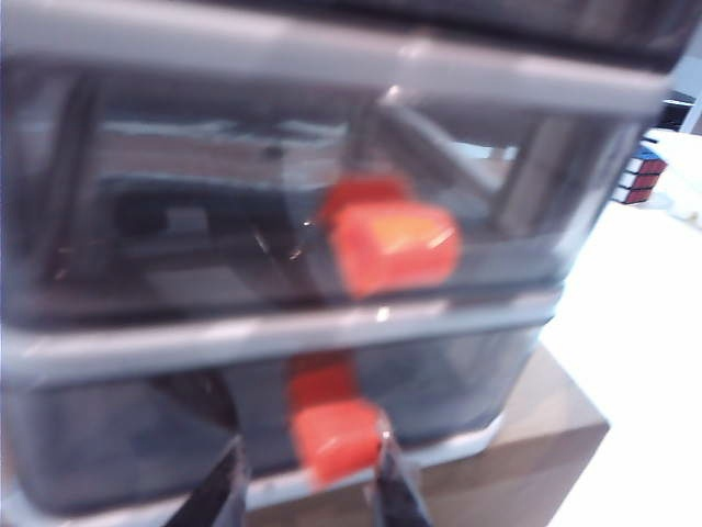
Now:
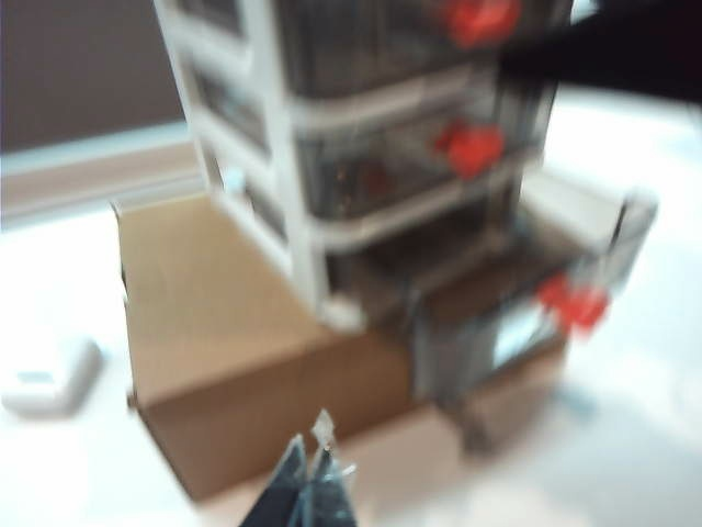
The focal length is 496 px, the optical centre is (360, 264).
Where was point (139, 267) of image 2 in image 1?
out of view
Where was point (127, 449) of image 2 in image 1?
out of view
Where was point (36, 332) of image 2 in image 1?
out of view
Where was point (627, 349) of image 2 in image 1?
out of view
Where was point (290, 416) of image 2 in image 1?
out of view
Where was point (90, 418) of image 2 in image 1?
out of view
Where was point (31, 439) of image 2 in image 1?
out of view
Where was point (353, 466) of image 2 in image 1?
out of view
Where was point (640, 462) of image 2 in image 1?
out of view
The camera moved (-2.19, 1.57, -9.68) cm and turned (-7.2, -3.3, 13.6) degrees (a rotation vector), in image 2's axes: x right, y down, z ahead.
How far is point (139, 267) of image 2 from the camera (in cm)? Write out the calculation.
Same point in image 1: out of view, so can't triangulate
Estimated depth ≈ 27.8 cm
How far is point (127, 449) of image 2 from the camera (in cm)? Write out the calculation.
Same point in image 1: out of view, so can't triangulate
Estimated depth ≈ 28.7 cm
